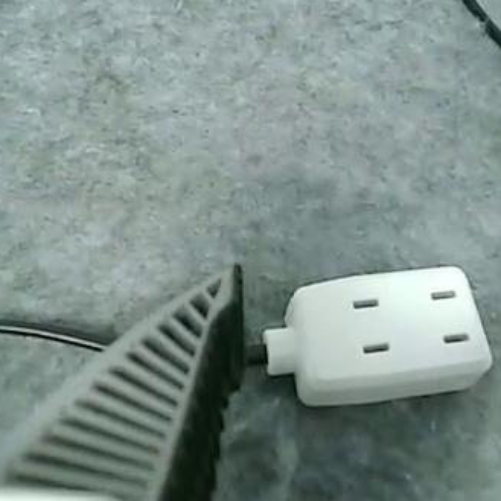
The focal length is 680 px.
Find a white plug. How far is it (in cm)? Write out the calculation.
Pixel: (373, 338)
Edge pixels: (267, 352), (480, 323)
Span in pixels = √((480 - 267)² + (352 - 323)²) = 215 px
Actual span ≈ 5.6 cm
Depth = focal length × actual span / span in pixels = 680 × 5.6 / 215 = 17.7 cm
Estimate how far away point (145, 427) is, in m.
0.088
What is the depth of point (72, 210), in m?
0.197
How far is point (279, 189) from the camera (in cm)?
21.4
